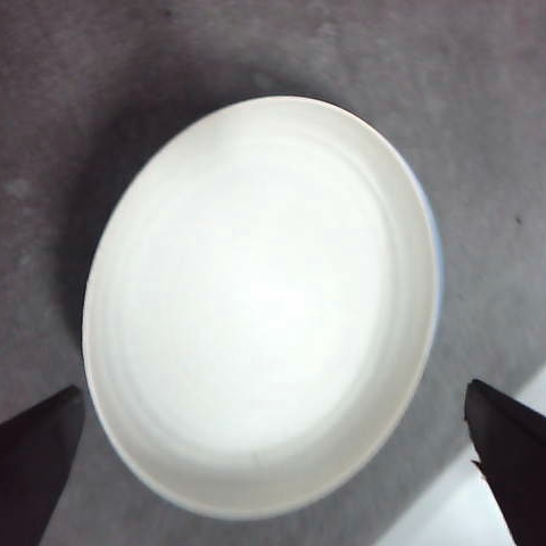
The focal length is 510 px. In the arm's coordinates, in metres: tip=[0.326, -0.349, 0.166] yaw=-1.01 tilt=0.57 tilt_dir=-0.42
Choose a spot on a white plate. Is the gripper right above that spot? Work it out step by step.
White plate: at (264, 284)
Where the gripper would land: (145, 324)
Offset right in the image ≈ 0.063 m
Offset up in the image ≈ 0.016 m
Image right, in the arm's axes = (cos(yaw), sin(yaw)) = (cos(-1.01), sin(-1.01)) = (0.532, -0.847)
Image up, in the arm's axes = (-sin(yaw), cos(yaw)) = (0.847, 0.532)
Move = offset right · image right + offset up · image up = 0.063 · (0.532, -0.847) + 0.016 · (0.847, 0.532) = (0.047, -0.045) m
Goal = tip + move = (0.326, -0.349) + (0.047, -0.045) = (0.373, -0.394) m
Distance to move = √(0.047² + (-0.045)²) = 0.065 m
Lined up (within 0.02 m)? 0.065 ≥ 0.02, so no
